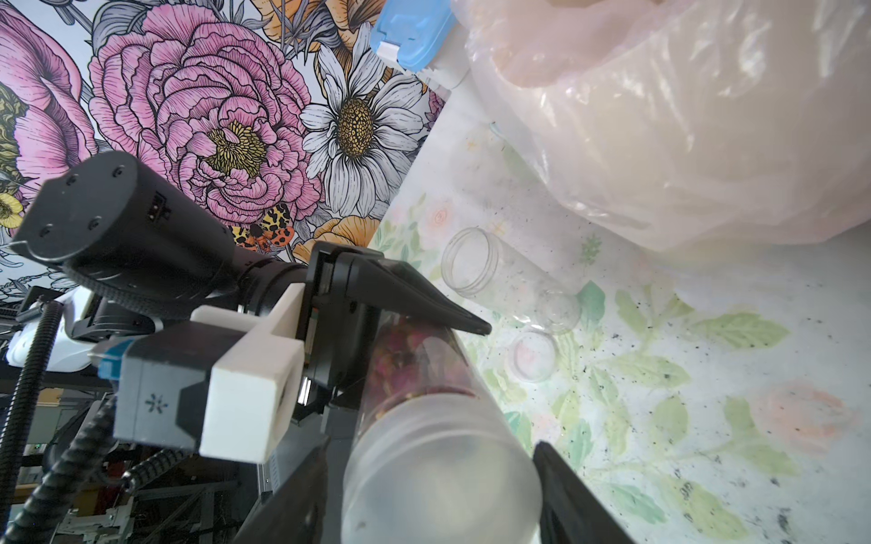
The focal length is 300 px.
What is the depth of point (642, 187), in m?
0.12
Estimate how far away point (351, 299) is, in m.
0.16
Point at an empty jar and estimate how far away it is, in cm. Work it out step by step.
Location: (500, 273)
Endpoints: (493, 310), (528, 260)
Span in pixels = √((528 − 493)² + (310 − 260)²) = 61 px
Physical span ≈ 5.2 cm
Depth = focal length × physical span / span in pixels = 300 × 5.2 / 61 = 25.6 cm
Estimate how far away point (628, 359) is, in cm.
29.9
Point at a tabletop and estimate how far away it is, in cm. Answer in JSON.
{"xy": [706, 377], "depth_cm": 25.8}
